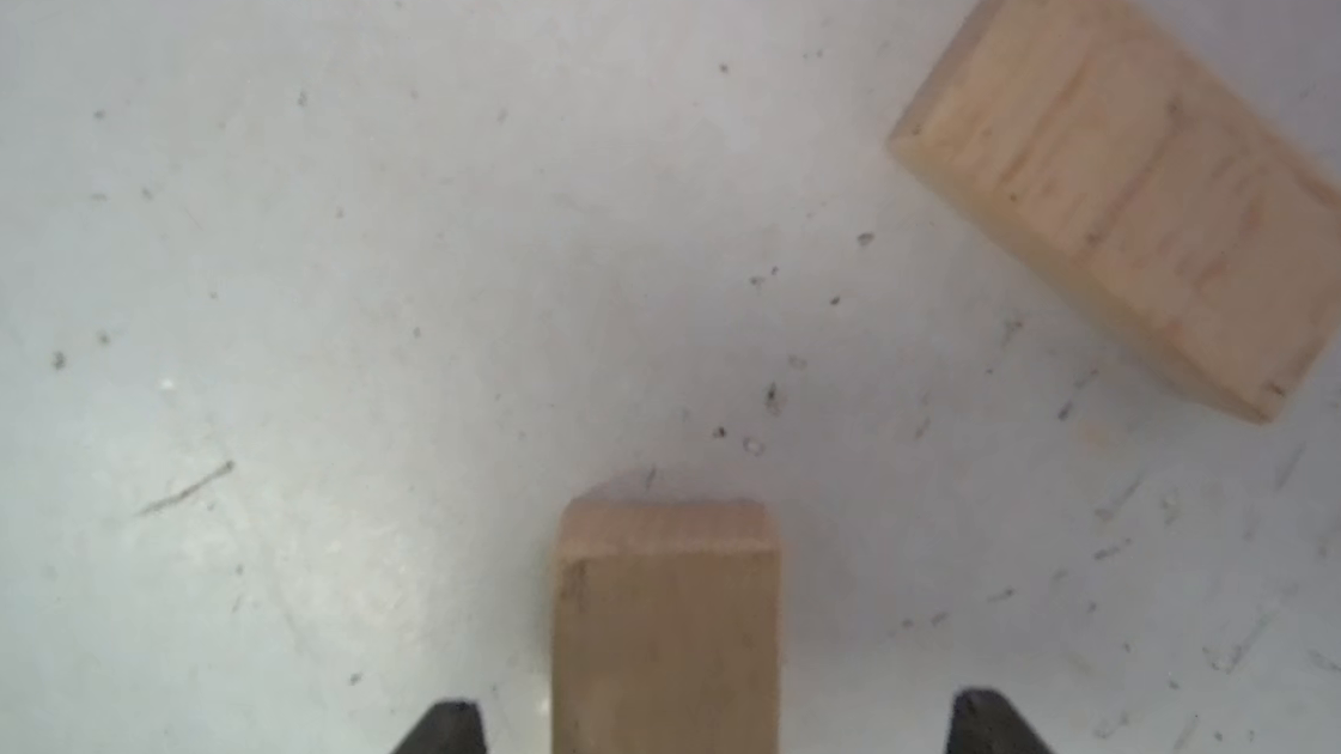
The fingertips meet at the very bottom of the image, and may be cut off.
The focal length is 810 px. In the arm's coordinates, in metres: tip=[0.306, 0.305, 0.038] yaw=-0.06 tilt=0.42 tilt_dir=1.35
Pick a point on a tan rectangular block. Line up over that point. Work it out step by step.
Tan rectangular block: pixel (665, 601)
Where the gripper would land: (714, 730)
Error right in the picture ≈ -0.006 m
Error up in the picture ≈ 0.016 m
Picture right, in the arm's axes = (cos(yaw), sin(yaw)) = (cos(-0.06), sin(-0.06)) = (0.998, -0.060)
Picture up, in the arm's axes = (-sin(yaw), cos(yaw)) = (0.060, 0.998)
Move = error right × picture right + error up × picture up = -0.006 × (0.998, -0.060) + 0.016 × (0.060, 0.998) = (-0.005, 0.016) m
Target = tip + move = (0.306, 0.305) + (-0.005, 0.016) = (0.301, 0.321) m
Length of the move = √((-0.005)² + 0.016²) = 0.017 m
Lined up already (within 0.02 m)? 0.017 < 0.02, so yes
